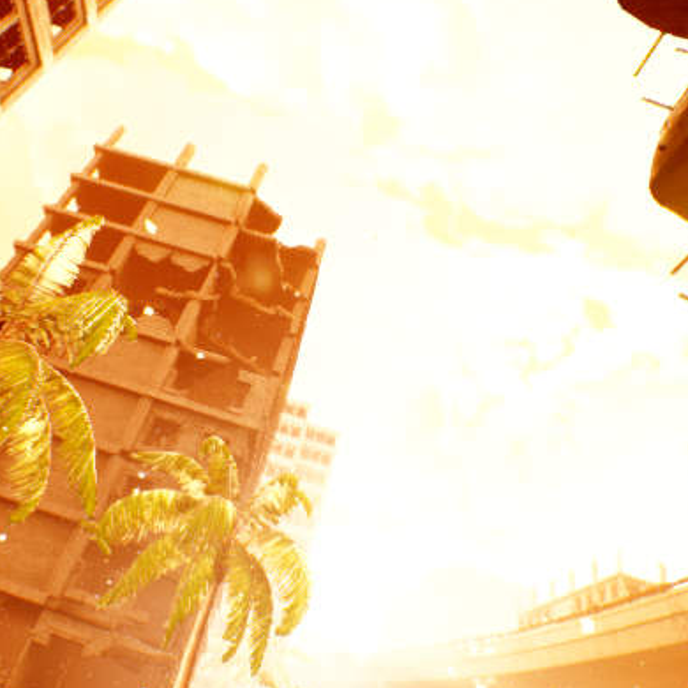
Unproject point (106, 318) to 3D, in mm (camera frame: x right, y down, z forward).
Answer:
(-3430, -363, 7680)

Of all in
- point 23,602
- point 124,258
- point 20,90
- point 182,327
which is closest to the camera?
point 20,90

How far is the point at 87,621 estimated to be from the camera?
2009 centimetres

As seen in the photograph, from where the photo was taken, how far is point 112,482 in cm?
2266

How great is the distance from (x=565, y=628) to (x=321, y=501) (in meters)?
33.2

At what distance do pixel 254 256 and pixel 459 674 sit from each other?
4971cm

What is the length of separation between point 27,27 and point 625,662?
50098mm

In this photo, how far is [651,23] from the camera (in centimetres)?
568

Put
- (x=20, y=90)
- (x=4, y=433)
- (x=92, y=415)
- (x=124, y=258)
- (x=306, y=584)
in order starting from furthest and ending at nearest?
(x=124, y=258) > (x=92, y=415) > (x=20, y=90) > (x=306, y=584) > (x=4, y=433)

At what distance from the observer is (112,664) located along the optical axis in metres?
27.4

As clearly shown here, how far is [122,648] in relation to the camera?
68.7 feet

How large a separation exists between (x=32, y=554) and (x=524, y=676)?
4735 centimetres

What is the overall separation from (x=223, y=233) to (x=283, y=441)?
4327 centimetres

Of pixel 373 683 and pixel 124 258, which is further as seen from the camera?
pixel 373 683

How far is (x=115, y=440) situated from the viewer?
2393 cm

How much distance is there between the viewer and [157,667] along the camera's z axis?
90.1 ft

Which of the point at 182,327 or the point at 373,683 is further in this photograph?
the point at 373,683

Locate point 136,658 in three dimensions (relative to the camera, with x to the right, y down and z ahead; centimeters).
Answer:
(-816, 1219, 2103)

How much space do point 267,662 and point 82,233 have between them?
43.7 m

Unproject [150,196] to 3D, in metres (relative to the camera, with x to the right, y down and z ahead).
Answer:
(-11.74, -8.78, 32.46)

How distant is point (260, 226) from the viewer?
36666 millimetres

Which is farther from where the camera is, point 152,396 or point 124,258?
point 124,258

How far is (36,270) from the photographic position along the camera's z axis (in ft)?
34.6
